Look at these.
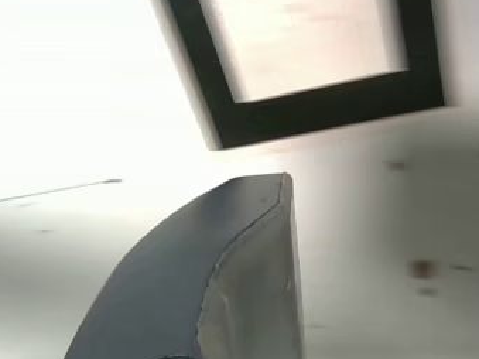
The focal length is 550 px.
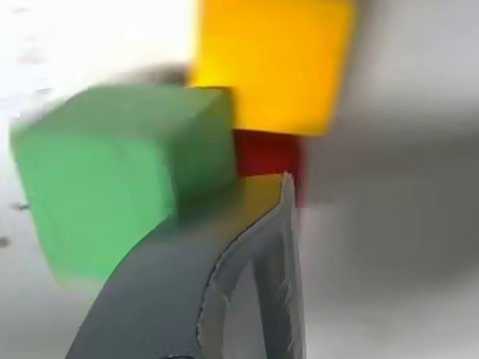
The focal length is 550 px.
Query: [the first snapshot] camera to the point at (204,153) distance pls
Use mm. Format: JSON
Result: {"result_mm": 239}
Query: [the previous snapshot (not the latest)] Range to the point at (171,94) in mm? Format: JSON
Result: {"result_mm": 228}
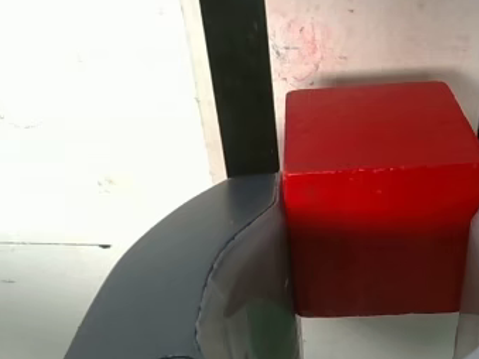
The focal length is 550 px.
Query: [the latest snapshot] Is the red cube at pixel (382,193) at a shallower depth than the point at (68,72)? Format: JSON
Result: {"result": true}
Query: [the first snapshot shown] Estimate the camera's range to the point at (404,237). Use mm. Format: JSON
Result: {"result_mm": 239}
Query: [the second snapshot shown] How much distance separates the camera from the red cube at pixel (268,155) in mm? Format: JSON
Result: {"result_mm": 169}
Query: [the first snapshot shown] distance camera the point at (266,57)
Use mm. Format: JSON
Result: {"result_mm": 212}
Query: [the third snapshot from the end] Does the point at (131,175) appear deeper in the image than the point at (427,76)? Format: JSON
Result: {"result": true}
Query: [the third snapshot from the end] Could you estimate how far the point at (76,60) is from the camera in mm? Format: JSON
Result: {"result_mm": 230}
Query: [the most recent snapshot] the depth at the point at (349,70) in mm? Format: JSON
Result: {"result_mm": 160}
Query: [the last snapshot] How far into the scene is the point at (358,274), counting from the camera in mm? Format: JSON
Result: {"result_mm": 115}
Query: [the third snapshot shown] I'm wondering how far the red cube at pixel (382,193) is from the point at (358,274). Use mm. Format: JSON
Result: {"result_mm": 20}
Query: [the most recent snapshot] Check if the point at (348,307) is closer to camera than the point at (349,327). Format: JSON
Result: {"result": true}
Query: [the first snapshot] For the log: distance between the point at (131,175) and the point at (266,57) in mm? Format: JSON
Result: {"result_mm": 84}
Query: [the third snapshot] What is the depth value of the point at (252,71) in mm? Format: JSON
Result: {"result_mm": 166}
